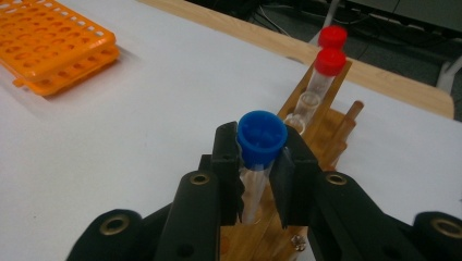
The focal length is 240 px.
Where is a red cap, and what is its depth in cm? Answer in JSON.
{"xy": [331, 59], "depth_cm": 16.8}
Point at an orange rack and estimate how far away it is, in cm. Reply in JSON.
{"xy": [57, 47], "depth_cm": 30.8}
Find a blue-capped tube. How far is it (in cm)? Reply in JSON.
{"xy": [262, 131], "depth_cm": 9.7}
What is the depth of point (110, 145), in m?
0.273
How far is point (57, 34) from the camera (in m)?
0.328
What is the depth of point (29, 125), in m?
0.286
